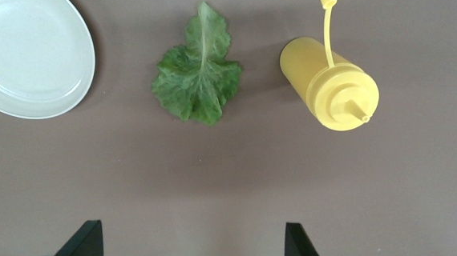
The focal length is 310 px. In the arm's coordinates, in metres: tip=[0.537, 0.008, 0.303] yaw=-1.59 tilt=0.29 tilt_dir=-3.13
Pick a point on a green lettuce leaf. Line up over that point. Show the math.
Green lettuce leaf: at (197, 77)
Spot straight below the gripper: (204, 78)
Gap right in the image ~ -0.010 m
Gap up in the image ~ 0.003 m
Image right, in the arm's axes = (cos(yaw), sin(yaw)) = (cos(-1.59), sin(-1.59)) = (-0.019, -1.000)
Image up, in the arm's axes = (-sin(yaw), cos(yaw)) = (1.000, -0.019)
Move = gap right * image right + gap up * image up = -0.010 * (-0.019, -1.000) + 0.003 * (1.000, -0.019) = (0.003, 0.010) m
New position = tip + move = (0.537, 0.008) + (0.003, 0.010) = (0.540, 0.018) m
Distance to move = sqrt(0.003**2 + 0.010**2) = 0.010 m
Lined up to begin with (within 0.02 m)? 0.010 < 0.02, so yes
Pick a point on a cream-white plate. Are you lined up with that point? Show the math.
Cream-white plate: at (22, 43)
Spot straight below the gripper: (204, 78)
Gap right in the image ~ -0.246 m
Gap up in the image ~ 0.051 m
Image right, in the arm's axes = (cos(yaw), sin(yaw)) = (cos(-1.59), sin(-1.59)) = (-0.019, -1.000)
Image up, in the arm's axes = (-sin(yaw), cos(yaw)) = (1.000, -0.019)
Move = gap right * image right + gap up * image up = -0.246 * (-0.019, -1.000) + 0.051 * (1.000, -0.019) = (0.056, 0.245) m
New position = tip + move = (0.537, 0.008) + (0.056, 0.245) = (0.593, 0.253) m
Distance to move = sqrt(0.056**2 + 0.245**2) = 0.251 m
Lined up (within 0.02 m)? 0.251 >= 0.02, so no
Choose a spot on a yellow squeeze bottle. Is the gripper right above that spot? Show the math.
Yellow squeeze bottle: at (332, 88)
Spot straight below the gripper: (204, 78)
Gap right in the image ~ 0.120 m
Gap up in the image ~ 0.030 m, ignoring height (the point only appears below the landing spot because of the viewpoint)
Image right, in the arm's axes = (cos(yaw), sin(yaw)) = (cos(-1.59), sin(-1.59)) = (-0.019, -1.000)
Image up, in the arm's axes = (-sin(yaw), cos(yaw)) = (1.000, -0.019)
Move = gap right * image right + gap up * image up = 0.120 * (-0.019, -1.000) + 0.030 * (1.000, -0.019) = (0.028, -0.121) m
New position = tip + move = (0.537, 0.008) + (0.028, -0.121) = (0.565, -0.113) m
Distance to move = sqrt(0.028**2 + (-0.121)**2) = 0.124 m
Lined up (within 0.02 m)? 0.124 >= 0.02, so no
